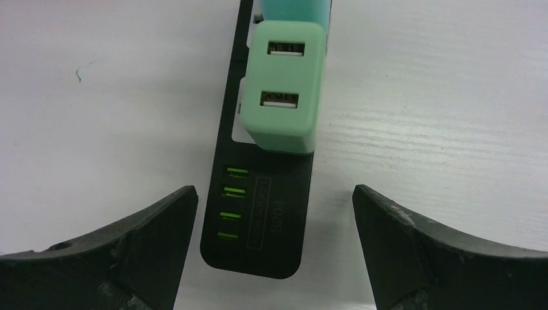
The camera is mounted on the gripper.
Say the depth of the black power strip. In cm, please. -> The depth is 13.2 centimeters.
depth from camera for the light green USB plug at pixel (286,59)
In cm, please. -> The light green USB plug sits about 9.1 centimeters away.
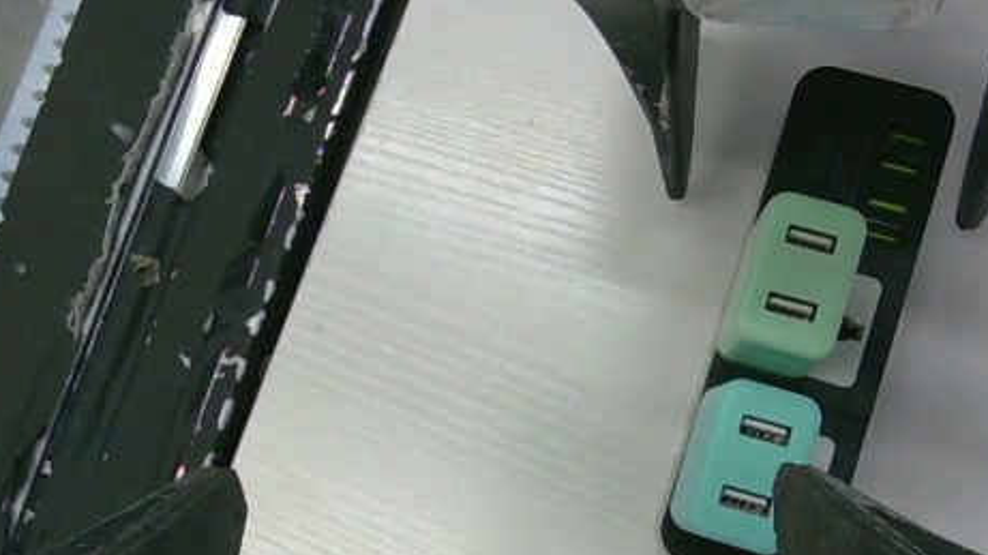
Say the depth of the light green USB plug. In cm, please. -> The depth is 23.0 centimeters.
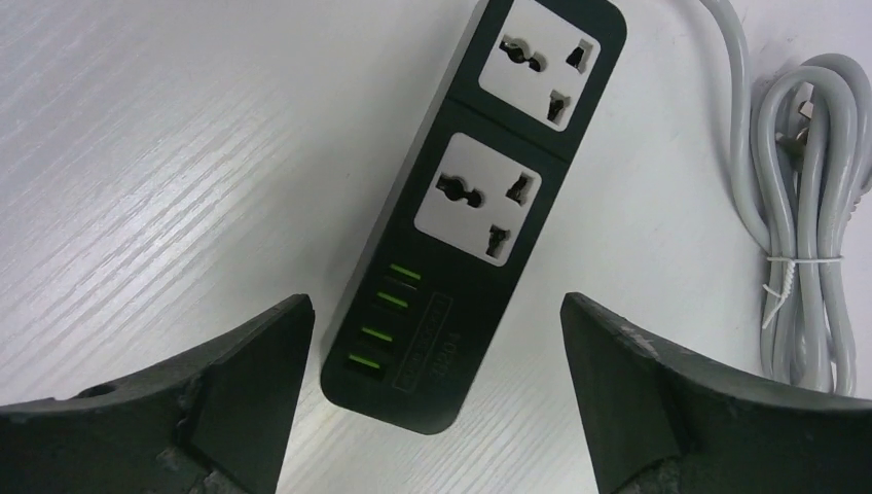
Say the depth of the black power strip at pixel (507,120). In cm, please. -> The depth is 14.8 centimeters.
